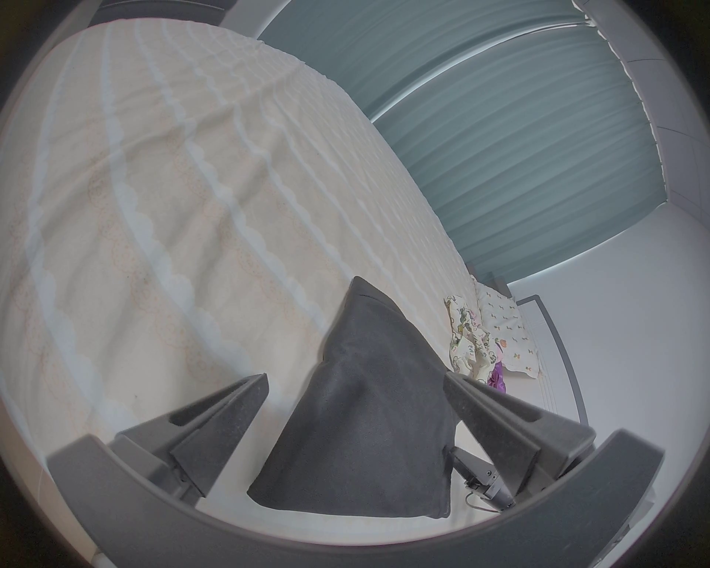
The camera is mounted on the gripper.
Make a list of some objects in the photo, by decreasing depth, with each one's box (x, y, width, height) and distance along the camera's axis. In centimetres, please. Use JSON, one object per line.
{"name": "white patterned pillow", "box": [476, 281, 64, 97], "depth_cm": 100.7}
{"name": "purple cloth", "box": [488, 361, 18, 32], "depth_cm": 48.9}
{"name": "floral crumpled cloth", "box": [444, 295, 62, 97], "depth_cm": 37.3}

